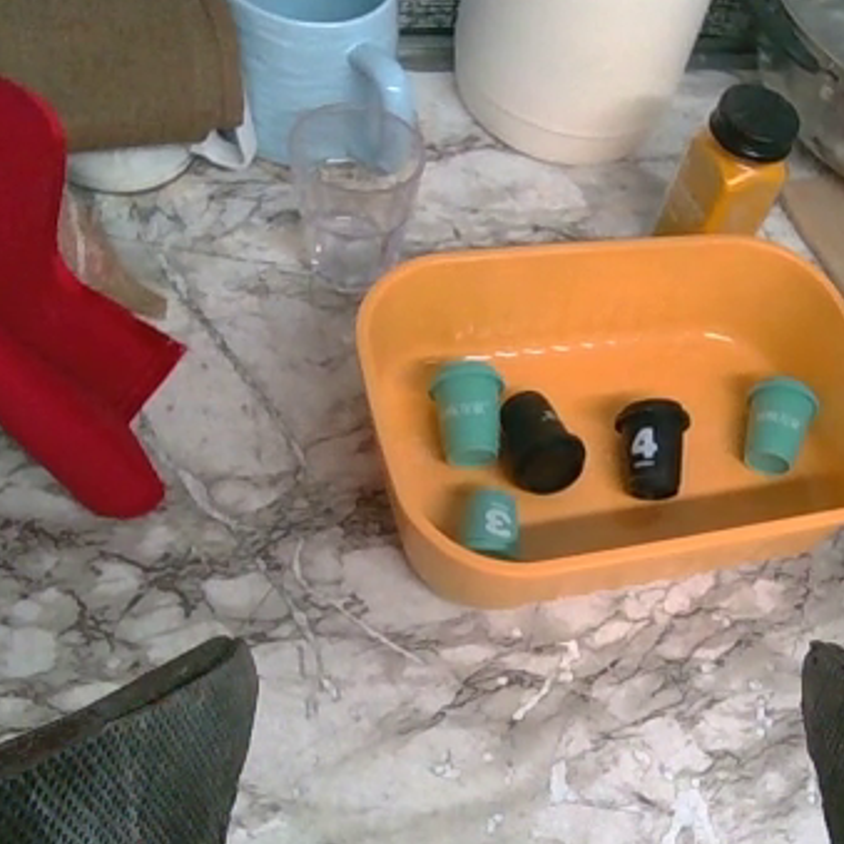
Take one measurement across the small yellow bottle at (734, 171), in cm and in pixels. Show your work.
True size ≈ 5.1 cm
Endpoints: (687, 149), (777, 192)
Size in pixels = √((777 − 687)² + (192 − 149)²) = 100 px
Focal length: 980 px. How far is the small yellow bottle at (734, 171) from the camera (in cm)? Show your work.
Distance = focal length × true size / size in pixels = 980 × 5.1 / 100 = 50.0 cm
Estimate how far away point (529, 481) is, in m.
0.448
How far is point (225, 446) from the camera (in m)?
0.445
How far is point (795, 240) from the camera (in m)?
0.596
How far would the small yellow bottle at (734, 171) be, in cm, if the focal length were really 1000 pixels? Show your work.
Distance = focal length × true size / size in pixels = 1000 × 5.1 / 100 = 51.0 cm
